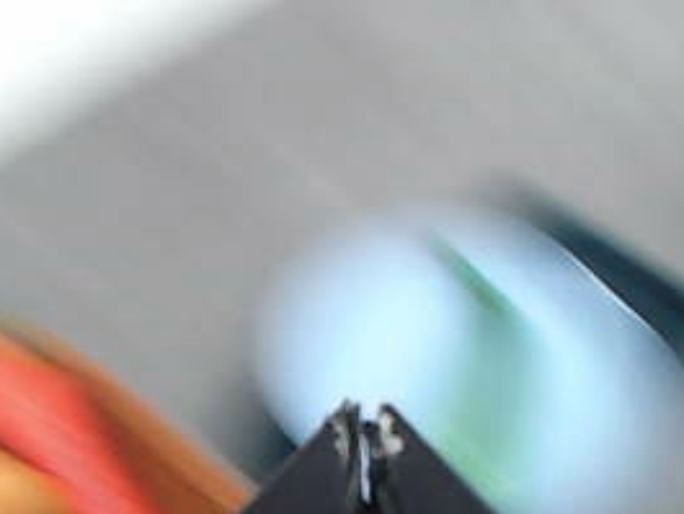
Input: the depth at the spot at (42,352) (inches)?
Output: 24.6in
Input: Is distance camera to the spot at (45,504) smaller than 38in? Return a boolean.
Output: true
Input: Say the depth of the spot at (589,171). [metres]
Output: 0.785m
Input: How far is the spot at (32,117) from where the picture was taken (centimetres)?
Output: 87.4cm
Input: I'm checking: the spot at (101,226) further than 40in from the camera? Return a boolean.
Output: false
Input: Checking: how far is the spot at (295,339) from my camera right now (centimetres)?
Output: 70.1cm
